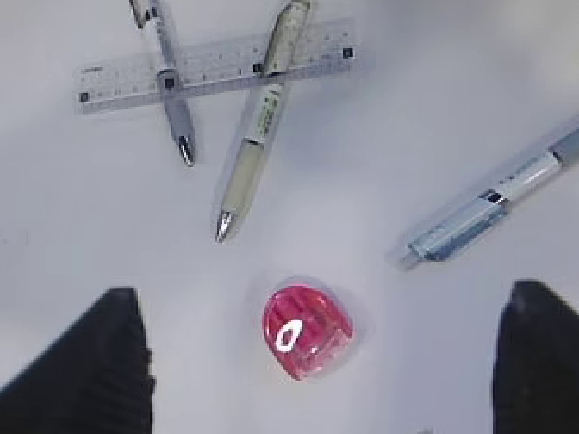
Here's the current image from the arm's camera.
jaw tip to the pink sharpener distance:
0.292 m
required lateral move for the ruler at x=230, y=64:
Left
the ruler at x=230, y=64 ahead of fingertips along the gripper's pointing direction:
0.339 m
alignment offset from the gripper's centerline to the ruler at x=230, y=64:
Left by 0.041 m and down by 0.086 m
